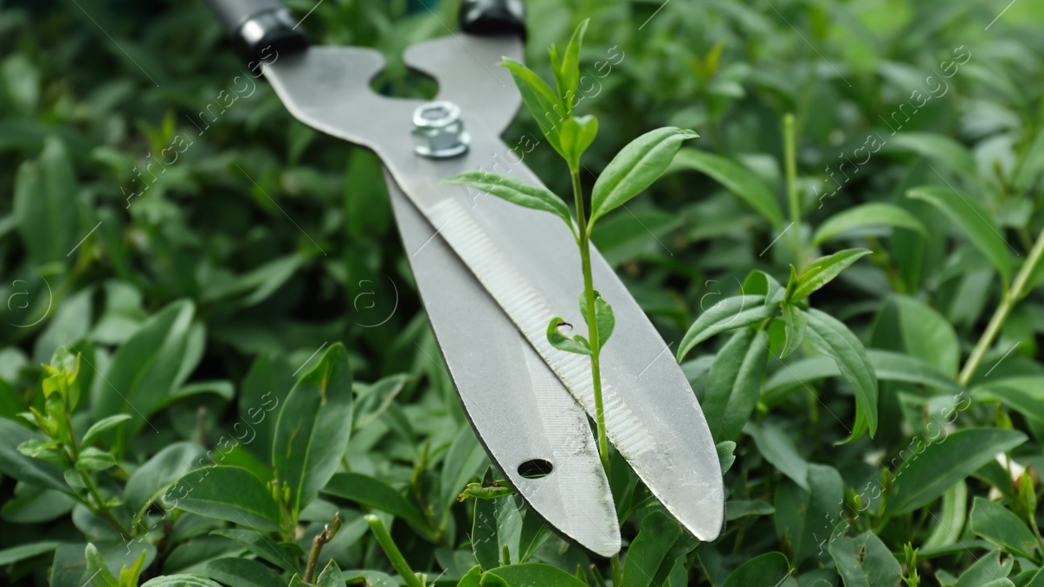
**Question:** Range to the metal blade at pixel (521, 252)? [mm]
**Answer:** ~605 millimeters

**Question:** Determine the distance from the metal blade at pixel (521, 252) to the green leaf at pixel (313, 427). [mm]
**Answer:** ~95 millimeters

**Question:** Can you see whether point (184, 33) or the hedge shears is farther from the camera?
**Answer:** point (184, 33)

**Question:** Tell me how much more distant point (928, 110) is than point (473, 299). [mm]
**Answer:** ~222 millimeters

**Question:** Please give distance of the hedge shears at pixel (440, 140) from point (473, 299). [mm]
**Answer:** ~81 millimeters

